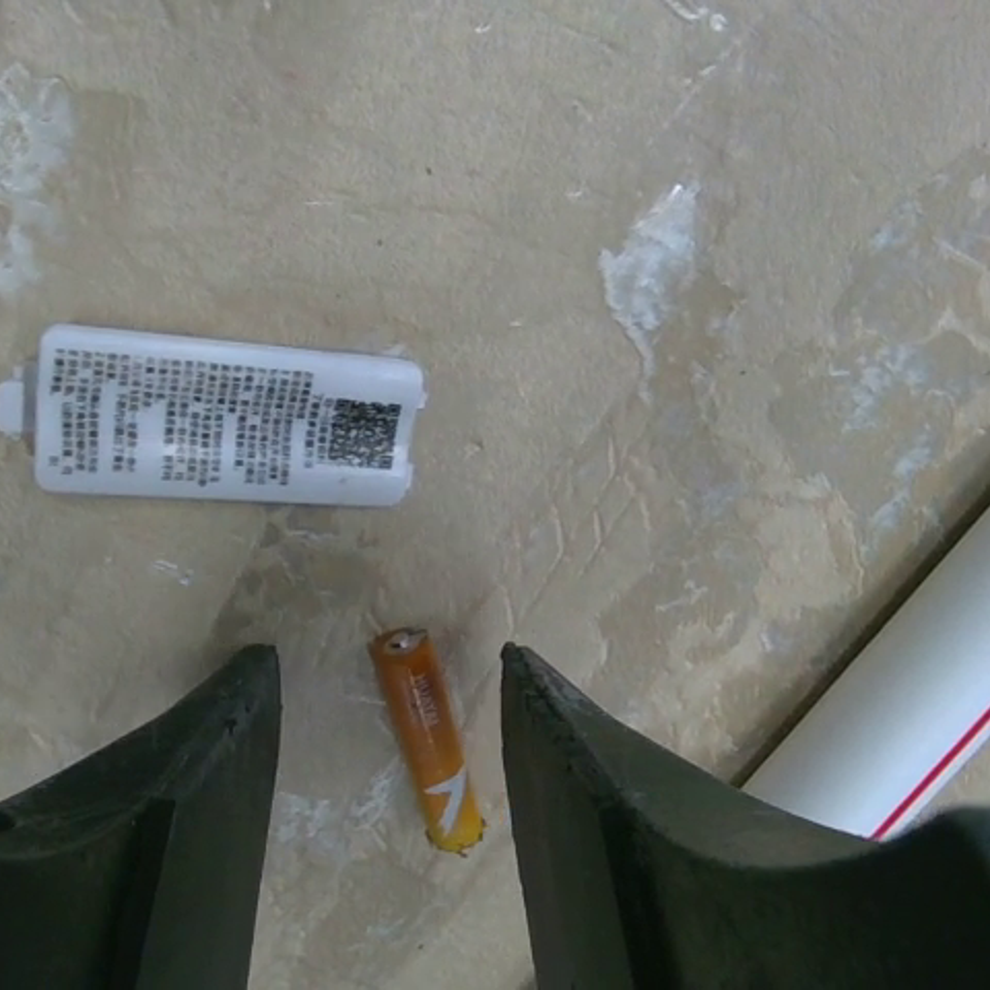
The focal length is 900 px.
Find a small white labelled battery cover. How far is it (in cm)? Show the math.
Location: (155, 413)
Edges: (199, 498), (215, 342)
Size in pixels = sqrt((215 - 199)^2 + (498 - 342)^2) = 157 px
Physical size ≈ 2.3 cm
Distance = focal length * physical size / size in pixels = 900 * 2.3 / 157 = 13.2 cm
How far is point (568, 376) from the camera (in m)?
0.145
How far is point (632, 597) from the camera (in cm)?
16.2
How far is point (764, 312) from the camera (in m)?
0.148
